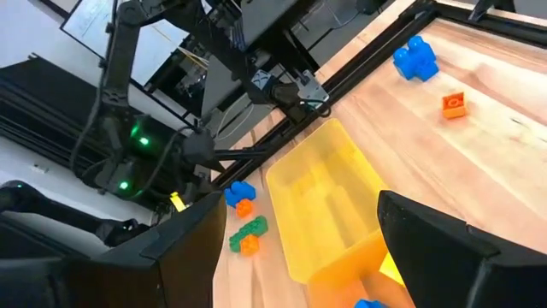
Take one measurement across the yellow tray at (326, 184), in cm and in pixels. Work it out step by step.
Real size ≈ 19.5 cm
Edges: (276, 215), (384, 188)
Size in pixels = √((384 − 276)² + (215 − 188)²) = 111 px
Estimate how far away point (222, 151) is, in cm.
70.4
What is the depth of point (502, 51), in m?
0.446
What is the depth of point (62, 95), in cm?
240.1
